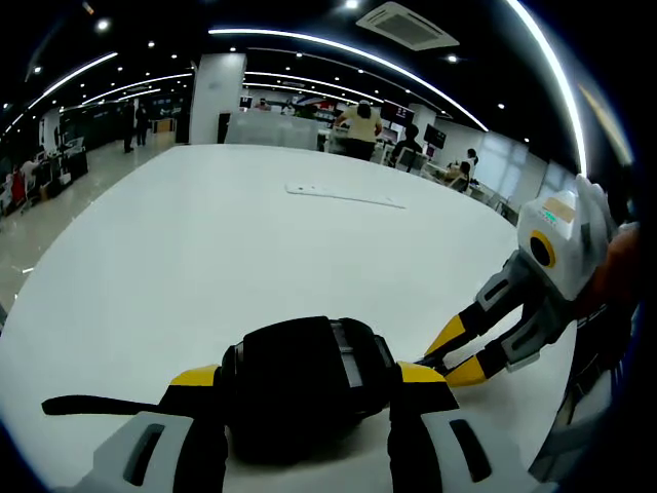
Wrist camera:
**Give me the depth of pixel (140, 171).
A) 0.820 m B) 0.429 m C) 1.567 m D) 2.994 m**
B

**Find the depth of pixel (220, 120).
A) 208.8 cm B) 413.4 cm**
B

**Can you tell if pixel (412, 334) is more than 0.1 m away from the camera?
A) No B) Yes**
B

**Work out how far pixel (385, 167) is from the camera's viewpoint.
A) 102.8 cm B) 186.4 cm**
A

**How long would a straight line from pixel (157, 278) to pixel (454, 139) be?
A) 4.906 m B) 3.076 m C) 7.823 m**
C

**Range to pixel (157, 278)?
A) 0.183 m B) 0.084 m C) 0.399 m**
A

